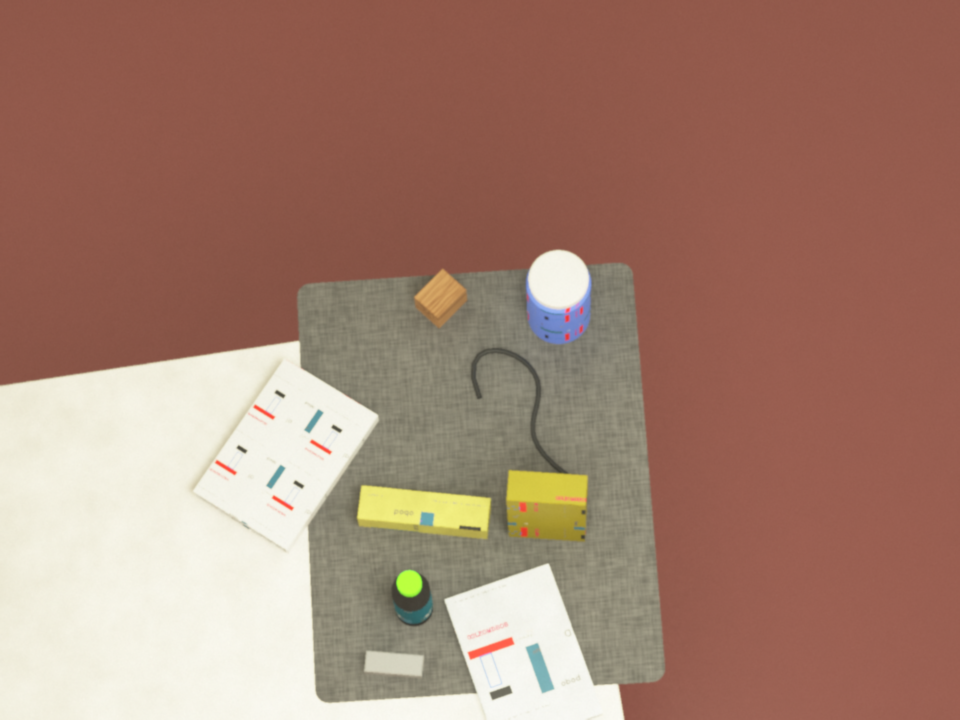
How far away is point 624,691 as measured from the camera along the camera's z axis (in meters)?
4.77

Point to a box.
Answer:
(547, 505)

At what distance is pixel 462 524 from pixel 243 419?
32.3 cm

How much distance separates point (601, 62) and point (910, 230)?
0.58 m

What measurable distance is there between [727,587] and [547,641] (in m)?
0.97

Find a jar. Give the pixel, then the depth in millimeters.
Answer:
(558, 297), 3893 millimeters

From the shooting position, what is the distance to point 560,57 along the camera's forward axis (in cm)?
510.7

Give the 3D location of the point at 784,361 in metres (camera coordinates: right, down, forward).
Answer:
(0.490, 0.002, 4.930)

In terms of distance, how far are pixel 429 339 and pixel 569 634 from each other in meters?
0.44

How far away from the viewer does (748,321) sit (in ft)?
16.25

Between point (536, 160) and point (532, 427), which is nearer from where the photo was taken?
point (532, 427)

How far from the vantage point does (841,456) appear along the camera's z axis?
487.8 centimetres

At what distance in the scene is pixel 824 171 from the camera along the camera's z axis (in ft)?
16.50

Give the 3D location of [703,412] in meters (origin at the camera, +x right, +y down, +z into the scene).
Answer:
(0.358, 0.084, 4.907)

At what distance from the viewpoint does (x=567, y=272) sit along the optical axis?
390.3cm

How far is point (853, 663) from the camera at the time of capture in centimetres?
477.3

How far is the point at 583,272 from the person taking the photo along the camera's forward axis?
3903mm

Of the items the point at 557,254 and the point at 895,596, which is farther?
the point at 895,596
